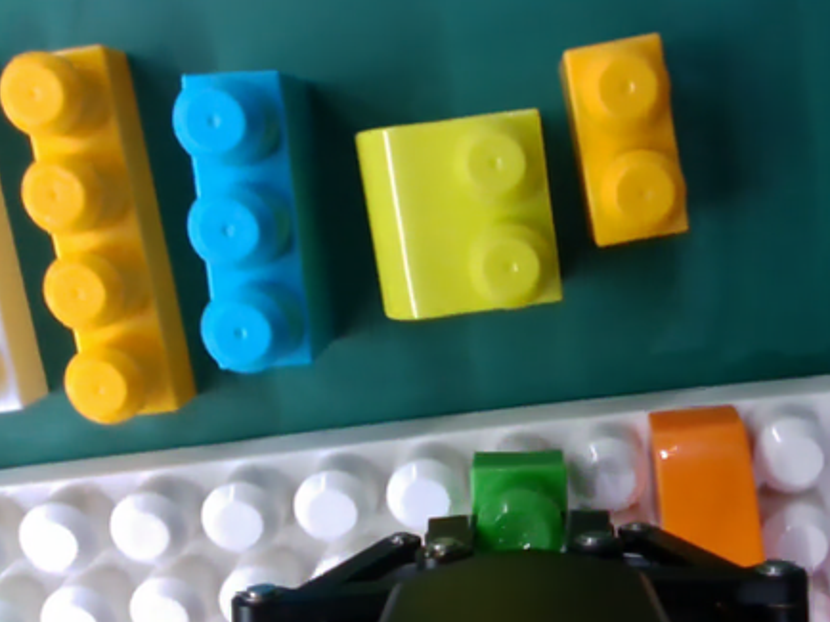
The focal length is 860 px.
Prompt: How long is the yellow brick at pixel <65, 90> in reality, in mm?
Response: 121

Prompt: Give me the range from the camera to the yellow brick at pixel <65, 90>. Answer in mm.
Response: 275

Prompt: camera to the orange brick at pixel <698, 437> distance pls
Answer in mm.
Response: 294

